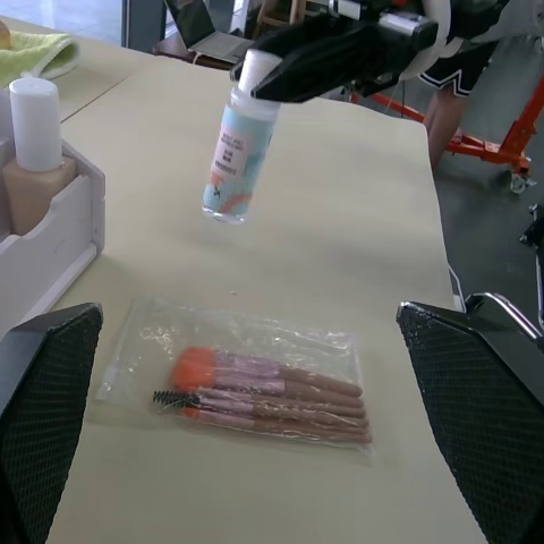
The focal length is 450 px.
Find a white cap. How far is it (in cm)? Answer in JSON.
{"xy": [33, 95], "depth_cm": 22.8}
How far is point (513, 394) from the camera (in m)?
0.065
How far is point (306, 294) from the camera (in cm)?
32.0
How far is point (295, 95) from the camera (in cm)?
25.2
